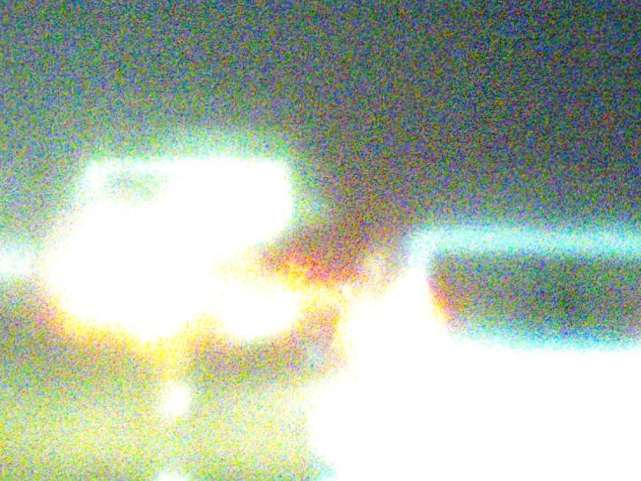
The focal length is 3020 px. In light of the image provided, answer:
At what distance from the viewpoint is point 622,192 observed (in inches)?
530

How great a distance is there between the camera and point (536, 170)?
13.5 metres

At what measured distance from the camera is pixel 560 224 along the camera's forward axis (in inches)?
529

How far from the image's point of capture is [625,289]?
13.5 m

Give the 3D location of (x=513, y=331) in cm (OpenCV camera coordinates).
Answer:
(86, 40, 1341)

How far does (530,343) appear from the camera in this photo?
13375mm

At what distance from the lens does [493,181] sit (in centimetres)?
1353

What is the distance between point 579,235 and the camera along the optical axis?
1346 cm

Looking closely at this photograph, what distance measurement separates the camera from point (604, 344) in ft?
43.7

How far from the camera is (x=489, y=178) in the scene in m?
13.2
